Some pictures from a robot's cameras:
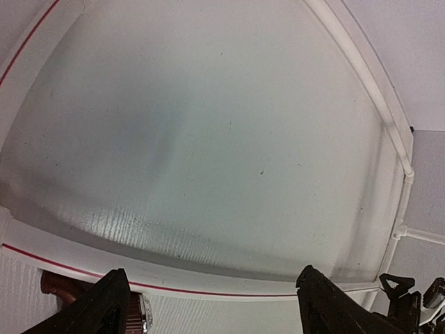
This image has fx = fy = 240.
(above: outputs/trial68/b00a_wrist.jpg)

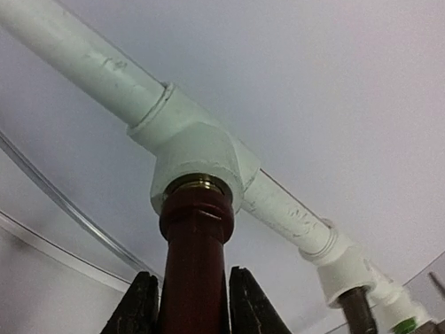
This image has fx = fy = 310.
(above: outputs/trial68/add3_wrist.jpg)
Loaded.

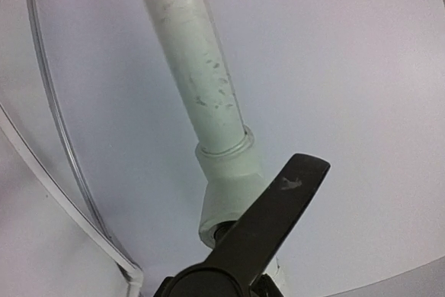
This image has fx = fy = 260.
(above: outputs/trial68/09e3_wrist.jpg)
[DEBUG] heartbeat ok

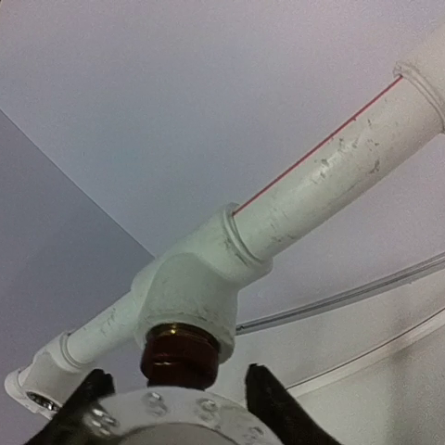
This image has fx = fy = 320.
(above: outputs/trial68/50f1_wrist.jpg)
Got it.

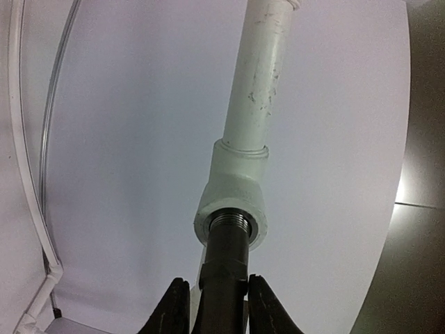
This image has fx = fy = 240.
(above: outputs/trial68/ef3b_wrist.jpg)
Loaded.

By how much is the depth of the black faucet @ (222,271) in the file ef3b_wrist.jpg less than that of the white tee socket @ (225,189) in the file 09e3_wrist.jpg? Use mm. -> 46 mm
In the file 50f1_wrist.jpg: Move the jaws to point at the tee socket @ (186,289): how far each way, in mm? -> right by 1 mm, then up by 12 mm
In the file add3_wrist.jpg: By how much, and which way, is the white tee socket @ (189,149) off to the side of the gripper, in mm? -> left by 3 mm
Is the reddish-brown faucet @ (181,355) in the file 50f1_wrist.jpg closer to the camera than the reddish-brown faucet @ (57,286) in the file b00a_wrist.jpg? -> yes
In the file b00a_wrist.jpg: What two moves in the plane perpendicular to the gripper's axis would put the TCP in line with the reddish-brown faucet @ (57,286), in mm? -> left by 113 mm, then down by 47 mm
